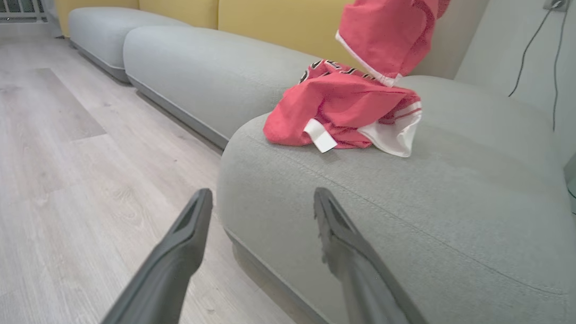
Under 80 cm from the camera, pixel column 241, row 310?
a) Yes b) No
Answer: a) Yes
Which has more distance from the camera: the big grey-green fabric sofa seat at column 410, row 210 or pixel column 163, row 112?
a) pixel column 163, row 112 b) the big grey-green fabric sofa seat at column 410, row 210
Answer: a) pixel column 163, row 112
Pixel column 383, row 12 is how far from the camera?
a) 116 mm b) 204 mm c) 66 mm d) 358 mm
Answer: d) 358 mm
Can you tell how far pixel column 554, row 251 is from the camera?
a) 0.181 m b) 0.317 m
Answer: b) 0.317 m
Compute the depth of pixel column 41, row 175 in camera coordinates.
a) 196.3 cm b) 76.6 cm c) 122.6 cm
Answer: b) 76.6 cm
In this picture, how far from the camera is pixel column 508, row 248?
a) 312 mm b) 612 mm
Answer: a) 312 mm
